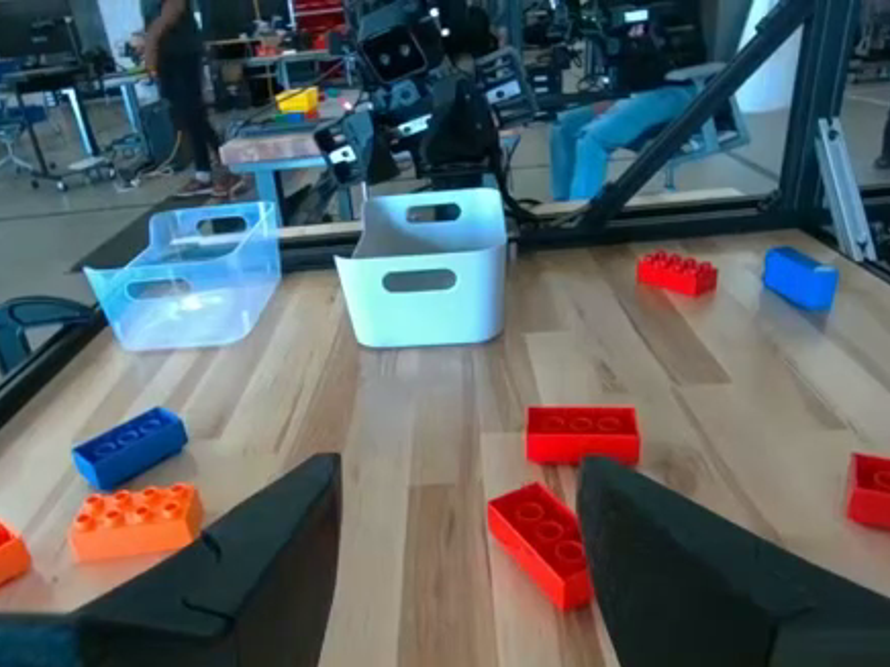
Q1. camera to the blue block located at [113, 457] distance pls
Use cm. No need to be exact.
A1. 41 cm.

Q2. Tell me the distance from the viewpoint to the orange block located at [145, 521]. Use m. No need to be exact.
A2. 0.36 m.

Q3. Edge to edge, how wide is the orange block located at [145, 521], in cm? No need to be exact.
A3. 3 cm.

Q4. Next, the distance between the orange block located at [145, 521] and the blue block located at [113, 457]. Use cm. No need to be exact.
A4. 8 cm.

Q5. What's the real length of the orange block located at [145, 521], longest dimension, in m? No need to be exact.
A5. 0.07 m.

